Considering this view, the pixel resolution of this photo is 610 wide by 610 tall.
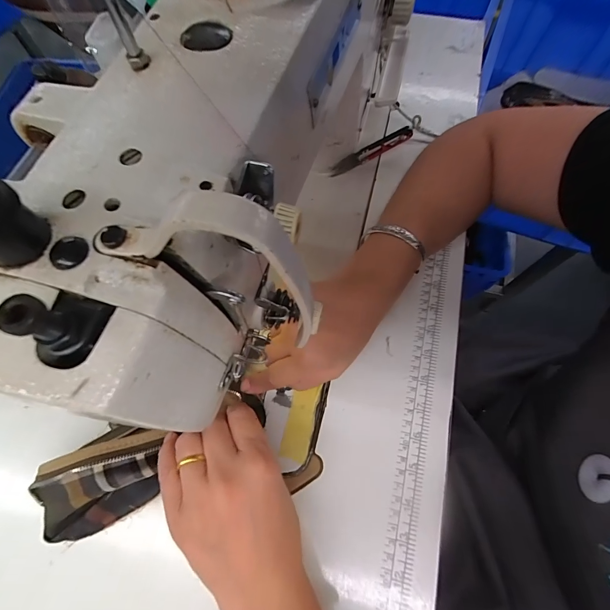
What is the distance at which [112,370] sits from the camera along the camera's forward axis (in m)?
0.092

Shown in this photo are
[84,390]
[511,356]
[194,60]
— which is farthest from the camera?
[511,356]

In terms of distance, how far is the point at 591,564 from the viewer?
221mm

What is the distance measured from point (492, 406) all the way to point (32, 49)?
5.294 ft

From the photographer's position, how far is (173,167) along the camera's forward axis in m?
0.111

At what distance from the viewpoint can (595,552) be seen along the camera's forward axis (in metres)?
0.217

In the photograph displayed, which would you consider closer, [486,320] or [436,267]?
[436,267]

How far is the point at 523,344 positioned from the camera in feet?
1.588

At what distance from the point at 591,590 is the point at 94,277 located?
350 mm

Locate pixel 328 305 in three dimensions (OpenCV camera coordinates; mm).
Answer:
(19, 1, 261)

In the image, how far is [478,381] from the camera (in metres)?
0.441

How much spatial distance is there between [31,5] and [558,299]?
1450 mm

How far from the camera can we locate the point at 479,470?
0.339m

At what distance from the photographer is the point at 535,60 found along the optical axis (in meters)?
0.715

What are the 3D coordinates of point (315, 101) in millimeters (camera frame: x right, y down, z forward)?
(6, -108, 173)

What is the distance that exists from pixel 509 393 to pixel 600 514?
21.6 centimetres

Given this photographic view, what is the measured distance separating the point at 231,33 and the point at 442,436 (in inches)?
12.21

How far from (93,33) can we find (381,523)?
0.657m

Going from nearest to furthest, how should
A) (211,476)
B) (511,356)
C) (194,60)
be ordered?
(194,60) → (211,476) → (511,356)

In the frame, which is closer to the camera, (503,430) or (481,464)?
(481,464)

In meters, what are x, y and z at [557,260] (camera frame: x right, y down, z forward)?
(0.631, -0.112, 0.813)

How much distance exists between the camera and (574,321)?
3.338ft

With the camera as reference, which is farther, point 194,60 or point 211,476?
point 211,476
